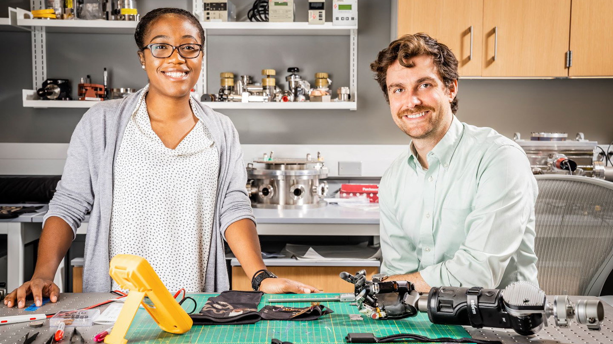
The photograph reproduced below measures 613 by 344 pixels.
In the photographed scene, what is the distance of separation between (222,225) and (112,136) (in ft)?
1.38

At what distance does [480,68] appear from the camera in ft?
8.92

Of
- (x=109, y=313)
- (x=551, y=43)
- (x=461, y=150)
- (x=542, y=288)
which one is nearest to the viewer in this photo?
(x=109, y=313)

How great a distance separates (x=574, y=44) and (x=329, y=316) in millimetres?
2327

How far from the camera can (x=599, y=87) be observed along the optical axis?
9.96 feet

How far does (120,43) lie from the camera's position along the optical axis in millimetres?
2990

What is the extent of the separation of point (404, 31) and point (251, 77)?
3.03 ft

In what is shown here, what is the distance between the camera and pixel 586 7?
268cm

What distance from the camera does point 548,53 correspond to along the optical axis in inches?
106

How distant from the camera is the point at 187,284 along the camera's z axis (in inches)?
59.6

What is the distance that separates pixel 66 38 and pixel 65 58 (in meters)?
0.12

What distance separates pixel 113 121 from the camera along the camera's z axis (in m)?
1.50

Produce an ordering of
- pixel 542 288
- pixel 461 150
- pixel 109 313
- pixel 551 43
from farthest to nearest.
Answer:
pixel 551 43
pixel 542 288
pixel 461 150
pixel 109 313

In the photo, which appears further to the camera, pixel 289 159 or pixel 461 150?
pixel 289 159

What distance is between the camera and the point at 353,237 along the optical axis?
116 inches

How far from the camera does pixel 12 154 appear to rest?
2.97 m

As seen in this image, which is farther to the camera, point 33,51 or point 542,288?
point 33,51

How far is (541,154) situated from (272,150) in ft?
4.87

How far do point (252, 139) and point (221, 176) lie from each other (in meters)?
1.48

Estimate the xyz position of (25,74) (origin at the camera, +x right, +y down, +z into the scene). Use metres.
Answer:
(-1.66, -0.58, 2.99)

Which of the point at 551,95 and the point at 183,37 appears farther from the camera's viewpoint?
the point at 551,95

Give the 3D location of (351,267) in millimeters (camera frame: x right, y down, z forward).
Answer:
(202, 425, 2246)

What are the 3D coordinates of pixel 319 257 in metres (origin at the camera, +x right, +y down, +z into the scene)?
(0.06, 0.38, 2.26)
